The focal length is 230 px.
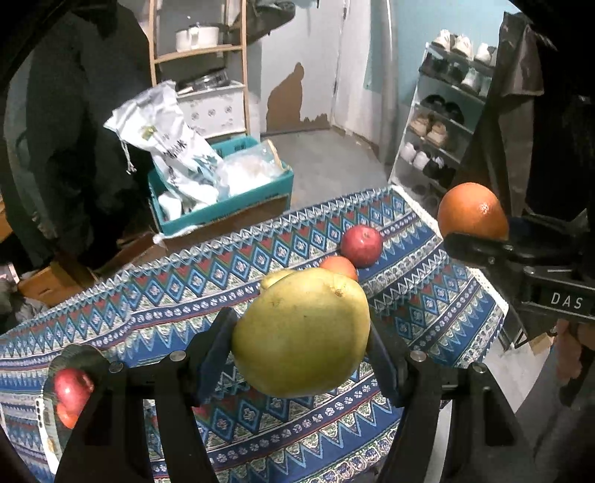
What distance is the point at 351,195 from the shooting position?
473mm

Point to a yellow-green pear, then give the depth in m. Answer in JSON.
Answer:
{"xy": [303, 331], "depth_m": 0.085}

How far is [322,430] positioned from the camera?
0.21 metres

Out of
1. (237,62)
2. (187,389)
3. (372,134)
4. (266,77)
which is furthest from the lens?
(372,134)

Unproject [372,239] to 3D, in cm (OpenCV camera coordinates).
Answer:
(12.0, -1.8, 34.7)

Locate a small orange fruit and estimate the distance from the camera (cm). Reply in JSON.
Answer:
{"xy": [340, 266], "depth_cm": 30.7}

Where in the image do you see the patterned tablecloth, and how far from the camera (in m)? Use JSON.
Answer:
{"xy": [186, 290], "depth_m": 0.309}

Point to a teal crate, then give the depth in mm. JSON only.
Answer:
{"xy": [223, 208], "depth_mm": 488}

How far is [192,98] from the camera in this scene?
50.7cm

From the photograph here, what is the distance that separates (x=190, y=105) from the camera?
1.710 ft

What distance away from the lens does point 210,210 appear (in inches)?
18.40

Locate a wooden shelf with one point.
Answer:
(201, 52)

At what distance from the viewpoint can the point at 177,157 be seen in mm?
427

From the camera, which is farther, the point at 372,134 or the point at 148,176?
the point at 372,134

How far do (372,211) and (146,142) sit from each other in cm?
50.5

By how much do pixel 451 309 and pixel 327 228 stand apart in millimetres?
274

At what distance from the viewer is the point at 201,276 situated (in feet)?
1.08

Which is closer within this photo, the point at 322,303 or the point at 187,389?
the point at 187,389

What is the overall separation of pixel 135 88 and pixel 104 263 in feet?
1.93

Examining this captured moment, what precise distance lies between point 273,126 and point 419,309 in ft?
5.34

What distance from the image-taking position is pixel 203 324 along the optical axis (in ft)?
0.93

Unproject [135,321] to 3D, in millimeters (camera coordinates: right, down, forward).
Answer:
(-224, 98, 248)

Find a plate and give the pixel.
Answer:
(50, 405)
